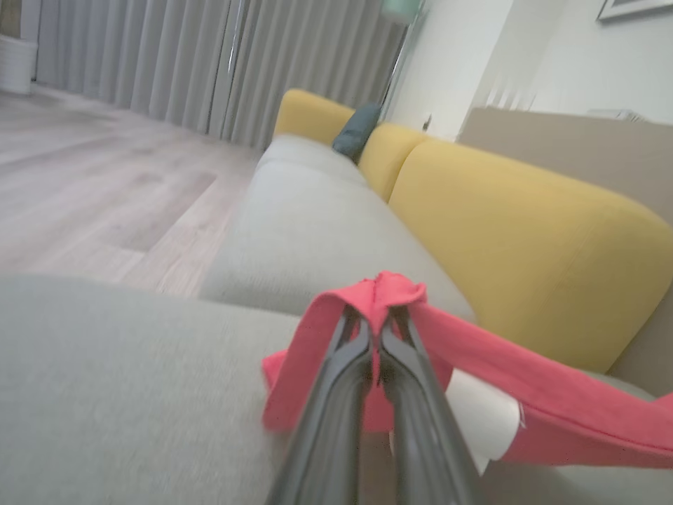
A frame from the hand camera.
**Question:** How far does the point at (191, 183) lie from the point of view of this shot?
[A] 602 cm
[B] 351 cm
[C] 1032 cm
[D] 205 cm
**Answer:** [D]

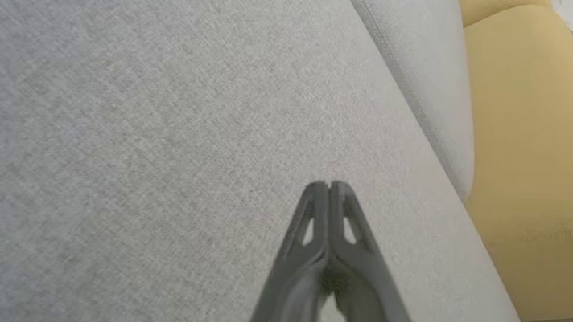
**Question:** How far does the point at (224, 202) lie from the point of view of this shot?
[A] 31 cm
[B] 18 cm
**Answer:** [B]

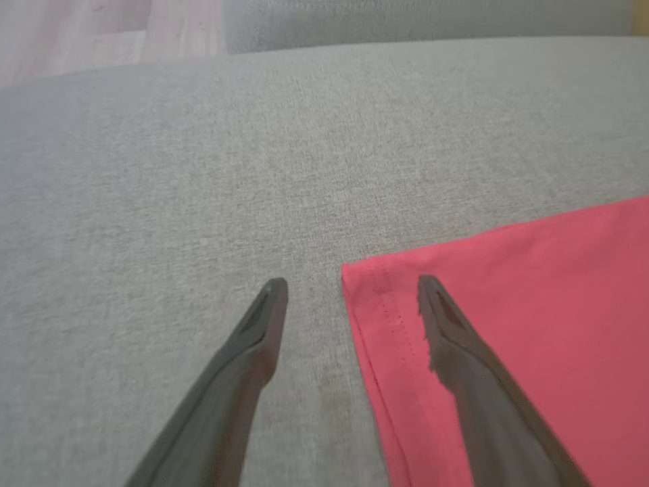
**Question:** How far does the point at (187, 301) lie from the point of view of this shot?
[A] 31 cm
[B] 15 cm
[C] 7 cm
**Answer:** [B]

